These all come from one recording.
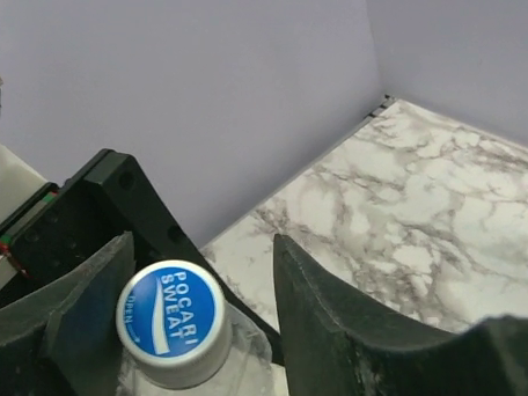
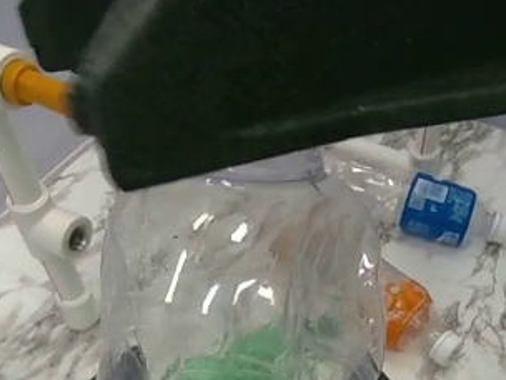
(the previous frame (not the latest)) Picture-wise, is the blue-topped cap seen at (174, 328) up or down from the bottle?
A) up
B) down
A
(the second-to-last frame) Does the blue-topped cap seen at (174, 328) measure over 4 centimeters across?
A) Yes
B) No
B
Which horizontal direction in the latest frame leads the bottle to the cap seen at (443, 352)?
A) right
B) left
A
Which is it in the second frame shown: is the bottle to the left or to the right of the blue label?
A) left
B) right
A
